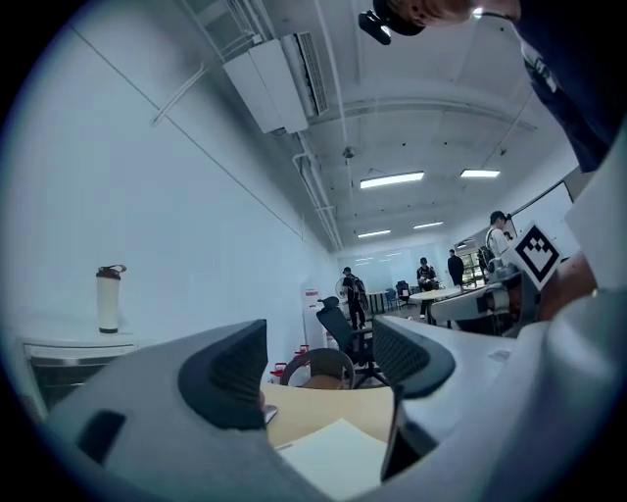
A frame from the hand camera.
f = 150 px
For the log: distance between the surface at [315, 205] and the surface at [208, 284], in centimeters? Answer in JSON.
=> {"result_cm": 245.8}
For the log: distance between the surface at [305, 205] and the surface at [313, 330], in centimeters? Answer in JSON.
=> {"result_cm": 264.2}
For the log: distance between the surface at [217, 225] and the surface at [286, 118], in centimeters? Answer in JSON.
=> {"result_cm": 134.1}
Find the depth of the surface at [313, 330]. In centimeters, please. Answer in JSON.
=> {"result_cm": 216.1}
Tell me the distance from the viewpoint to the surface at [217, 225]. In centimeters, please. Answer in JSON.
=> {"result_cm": 95.3}
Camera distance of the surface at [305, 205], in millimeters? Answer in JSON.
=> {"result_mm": 3399}
